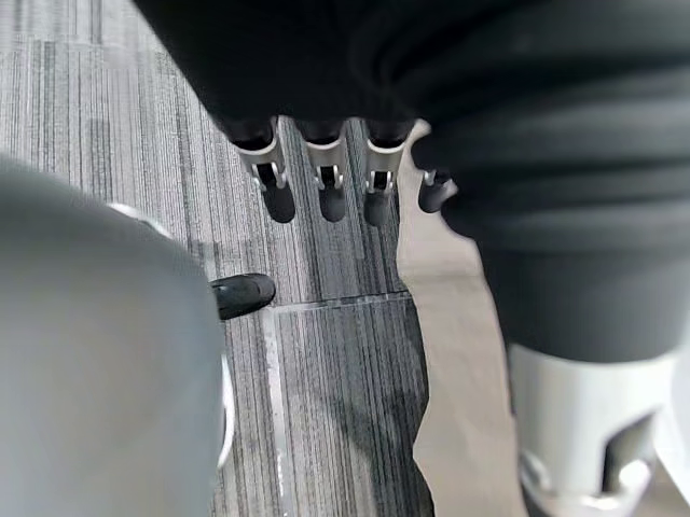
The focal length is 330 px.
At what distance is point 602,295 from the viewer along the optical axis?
5.4 centimetres

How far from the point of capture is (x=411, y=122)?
0.374 ft

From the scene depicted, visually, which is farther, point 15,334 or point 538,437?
point 15,334

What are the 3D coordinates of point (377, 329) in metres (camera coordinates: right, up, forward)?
(0.049, -0.120, 0.647)

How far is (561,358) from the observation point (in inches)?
2.42

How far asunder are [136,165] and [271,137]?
56.9cm

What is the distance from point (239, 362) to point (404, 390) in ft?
1.058

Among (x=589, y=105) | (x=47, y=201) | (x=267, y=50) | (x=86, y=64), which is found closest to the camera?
(x=589, y=105)

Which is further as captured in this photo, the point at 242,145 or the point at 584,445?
the point at 242,145

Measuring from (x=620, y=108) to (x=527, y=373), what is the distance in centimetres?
5.0

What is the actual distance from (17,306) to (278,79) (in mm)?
137

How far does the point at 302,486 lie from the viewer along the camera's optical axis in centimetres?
57.1

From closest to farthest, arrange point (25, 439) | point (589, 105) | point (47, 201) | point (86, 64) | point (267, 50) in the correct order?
point (589, 105) < point (267, 50) < point (25, 439) < point (47, 201) < point (86, 64)

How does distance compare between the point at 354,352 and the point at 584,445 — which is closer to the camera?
the point at 584,445

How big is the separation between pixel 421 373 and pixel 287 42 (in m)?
0.674

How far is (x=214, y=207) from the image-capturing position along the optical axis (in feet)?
1.935

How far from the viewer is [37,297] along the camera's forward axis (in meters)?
0.133

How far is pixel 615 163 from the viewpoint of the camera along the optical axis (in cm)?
4.7

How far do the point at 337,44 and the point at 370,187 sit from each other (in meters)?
0.104

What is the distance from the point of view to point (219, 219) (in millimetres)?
589

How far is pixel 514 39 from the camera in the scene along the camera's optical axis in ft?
0.147

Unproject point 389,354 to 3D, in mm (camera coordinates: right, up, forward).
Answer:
(72, -172, 649)

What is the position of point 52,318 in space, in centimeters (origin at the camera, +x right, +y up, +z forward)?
(-12.6, -2.1, 13.6)
